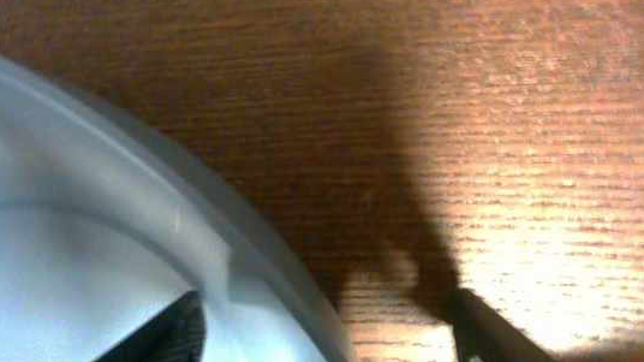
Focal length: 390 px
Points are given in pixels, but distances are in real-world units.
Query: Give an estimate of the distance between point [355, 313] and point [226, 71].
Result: The Euclidean distance from point [355, 313] to point [226, 71] measures 69 mm.
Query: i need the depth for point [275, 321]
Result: The camera is separated from point [275, 321] by 95 mm.
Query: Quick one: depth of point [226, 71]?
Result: From the viewpoint of this photo, point [226, 71] is 93 mm away.
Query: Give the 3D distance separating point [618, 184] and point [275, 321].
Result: Straight-line distance, point [618, 184] to point [275, 321]: 86 mm.
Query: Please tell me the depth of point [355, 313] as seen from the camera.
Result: The distance between the camera and point [355, 313] comes out to 103 mm.
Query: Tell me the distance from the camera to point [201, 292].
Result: Point [201, 292] lies at roughly 97 mm from the camera.
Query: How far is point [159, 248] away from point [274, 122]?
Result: From point [159, 248] to point [274, 122] it is 42 mm.
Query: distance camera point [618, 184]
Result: The camera sees point [618, 184] at a depth of 90 mm.
